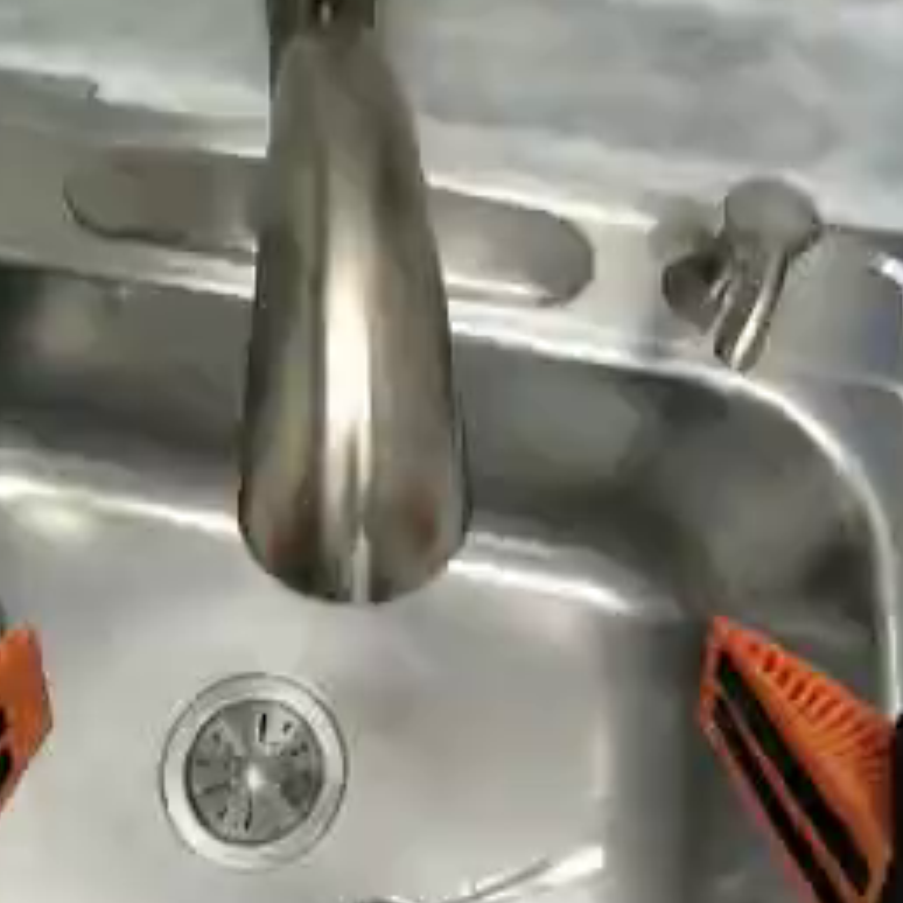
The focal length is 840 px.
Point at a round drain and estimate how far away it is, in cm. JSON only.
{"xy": [253, 750], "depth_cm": 52.2}
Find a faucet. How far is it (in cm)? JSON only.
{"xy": [355, 463], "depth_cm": 16.4}
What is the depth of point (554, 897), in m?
0.490
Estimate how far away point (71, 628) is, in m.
0.541
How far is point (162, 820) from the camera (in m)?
0.505
